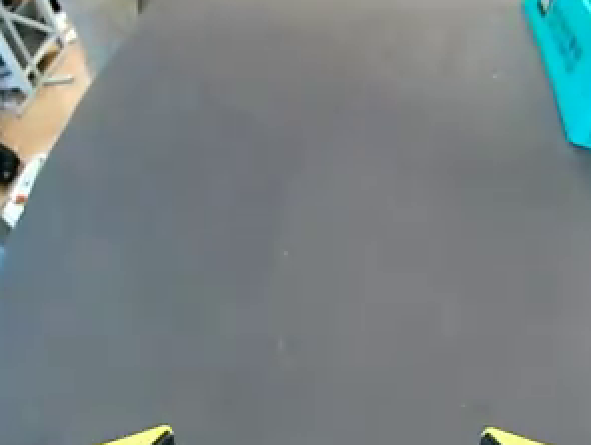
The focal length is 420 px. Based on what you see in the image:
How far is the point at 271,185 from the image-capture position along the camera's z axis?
42.2 cm

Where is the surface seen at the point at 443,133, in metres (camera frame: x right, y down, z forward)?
(0.164, -0.104, 0.448)

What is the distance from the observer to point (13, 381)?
330 mm

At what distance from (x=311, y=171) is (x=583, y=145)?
340 millimetres

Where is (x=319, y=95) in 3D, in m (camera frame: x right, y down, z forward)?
(0.027, -0.152, 0.487)

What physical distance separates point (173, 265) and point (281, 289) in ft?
0.349

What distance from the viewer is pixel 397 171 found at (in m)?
0.423

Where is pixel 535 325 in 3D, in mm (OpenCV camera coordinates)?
(218, 88, 330)

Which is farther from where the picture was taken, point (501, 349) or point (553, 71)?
point (553, 71)

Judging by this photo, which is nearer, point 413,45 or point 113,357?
point 113,357

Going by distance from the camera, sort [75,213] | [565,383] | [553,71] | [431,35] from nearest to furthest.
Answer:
[565,383], [75,213], [553,71], [431,35]

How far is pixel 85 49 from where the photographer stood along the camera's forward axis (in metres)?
0.921

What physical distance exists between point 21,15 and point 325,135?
82.09 inches

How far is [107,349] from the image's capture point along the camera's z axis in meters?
0.345

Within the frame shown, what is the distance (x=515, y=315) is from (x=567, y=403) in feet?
0.317

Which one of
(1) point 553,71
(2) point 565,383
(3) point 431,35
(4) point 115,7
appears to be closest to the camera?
(2) point 565,383

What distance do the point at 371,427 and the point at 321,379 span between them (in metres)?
0.056

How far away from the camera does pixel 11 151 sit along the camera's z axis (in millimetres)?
1488

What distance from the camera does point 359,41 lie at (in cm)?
54.4

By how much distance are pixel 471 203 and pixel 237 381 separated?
28.1 centimetres

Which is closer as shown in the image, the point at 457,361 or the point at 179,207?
the point at 457,361

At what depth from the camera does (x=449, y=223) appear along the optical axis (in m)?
0.389

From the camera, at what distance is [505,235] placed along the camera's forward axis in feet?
1.242
